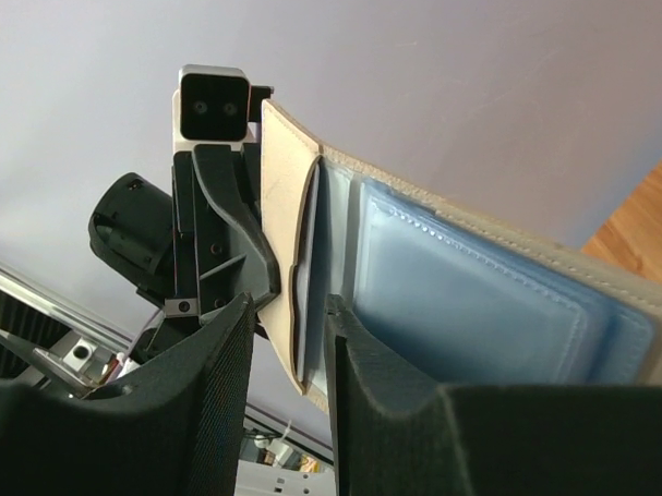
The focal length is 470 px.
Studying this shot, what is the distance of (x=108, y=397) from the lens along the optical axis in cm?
6.7

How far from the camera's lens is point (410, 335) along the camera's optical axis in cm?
12.2

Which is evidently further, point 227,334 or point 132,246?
point 132,246

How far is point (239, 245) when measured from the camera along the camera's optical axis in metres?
0.229

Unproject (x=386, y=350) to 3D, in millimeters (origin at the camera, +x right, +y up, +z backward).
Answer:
(11, -21, -96)

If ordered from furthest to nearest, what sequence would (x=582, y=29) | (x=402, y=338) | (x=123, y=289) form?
(x=123, y=289), (x=582, y=29), (x=402, y=338)

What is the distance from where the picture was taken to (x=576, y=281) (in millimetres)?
86

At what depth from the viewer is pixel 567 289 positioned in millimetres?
87

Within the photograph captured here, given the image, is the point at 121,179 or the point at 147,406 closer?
the point at 147,406

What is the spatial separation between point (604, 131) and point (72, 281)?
86.0 cm

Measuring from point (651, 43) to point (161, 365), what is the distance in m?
0.651

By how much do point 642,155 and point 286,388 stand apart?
0.644 meters

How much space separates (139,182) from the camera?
0.334 m

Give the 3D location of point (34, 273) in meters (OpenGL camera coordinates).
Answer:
(-0.545, -0.046, -0.829)

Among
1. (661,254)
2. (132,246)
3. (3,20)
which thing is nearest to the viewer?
(132,246)

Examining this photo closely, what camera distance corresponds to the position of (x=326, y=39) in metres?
0.593

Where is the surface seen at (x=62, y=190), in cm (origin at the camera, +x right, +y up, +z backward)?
(-44.0, 9.5, -74.2)

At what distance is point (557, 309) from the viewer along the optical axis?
3.48 inches

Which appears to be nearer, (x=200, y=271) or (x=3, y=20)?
(x=200, y=271)

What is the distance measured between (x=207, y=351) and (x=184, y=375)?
0.041ft

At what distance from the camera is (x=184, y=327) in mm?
347

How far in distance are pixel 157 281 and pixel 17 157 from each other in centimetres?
57.2

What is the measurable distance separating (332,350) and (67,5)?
71.4 centimetres
